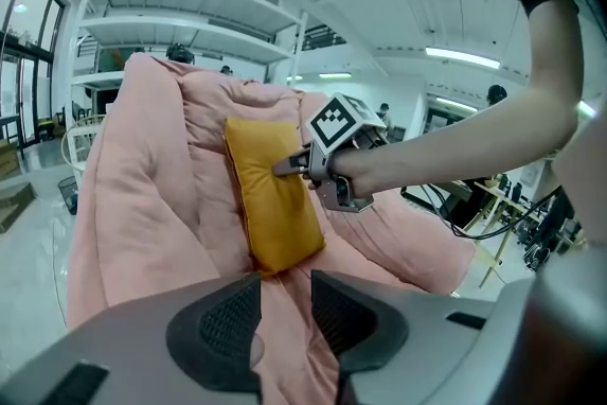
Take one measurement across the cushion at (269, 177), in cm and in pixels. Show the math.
Physical span ≈ 32.9 cm
Opposite edges: (256, 121), (292, 266)
Span in pixels = √((292 − 256)² + (266 − 121)²) = 149 px
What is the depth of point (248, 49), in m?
1.30
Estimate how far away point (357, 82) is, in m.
4.06
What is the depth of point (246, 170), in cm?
30.6
